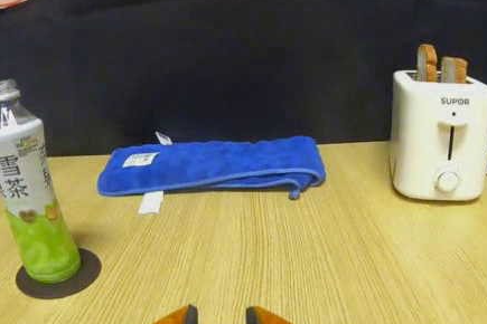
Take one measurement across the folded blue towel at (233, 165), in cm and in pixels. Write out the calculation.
Real size ≈ 37.5 cm
Edges: (98, 179), (322, 157)
Apparent size = √((322 - 98)² + (179 - 157)²) = 225 px
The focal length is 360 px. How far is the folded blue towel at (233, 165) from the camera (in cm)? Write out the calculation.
Distance = focal length × real size / apparent size = 360 × 37.5 / 225 = 60.0 cm
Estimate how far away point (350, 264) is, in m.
0.328
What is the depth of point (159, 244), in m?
0.404
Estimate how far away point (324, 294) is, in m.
0.288
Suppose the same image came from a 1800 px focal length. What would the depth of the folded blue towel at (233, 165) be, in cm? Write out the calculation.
Distance = focal length × real size / apparent size = 1800 × 37.5 / 225 = 300.0 cm
